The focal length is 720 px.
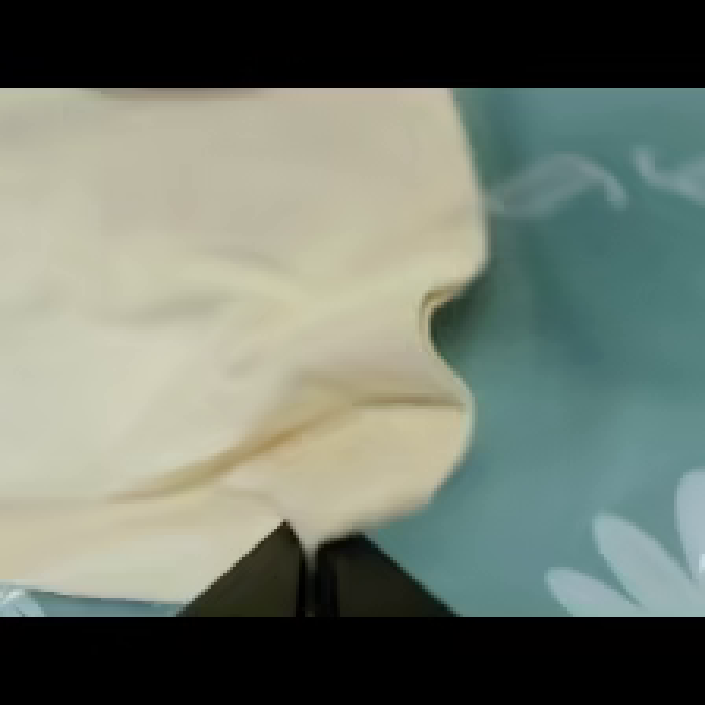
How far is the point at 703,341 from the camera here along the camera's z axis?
14.8 cm

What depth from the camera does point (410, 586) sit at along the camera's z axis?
0.14 m
